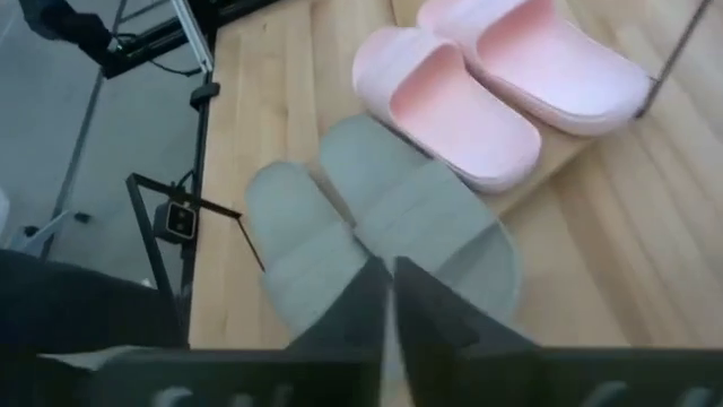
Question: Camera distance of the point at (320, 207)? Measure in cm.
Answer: 38.0 cm

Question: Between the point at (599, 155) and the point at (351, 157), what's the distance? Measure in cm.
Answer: 24.9 cm

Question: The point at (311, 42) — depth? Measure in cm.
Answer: 60.0 cm

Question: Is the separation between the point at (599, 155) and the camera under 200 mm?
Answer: Nope

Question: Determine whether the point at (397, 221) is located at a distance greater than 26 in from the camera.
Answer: Nope

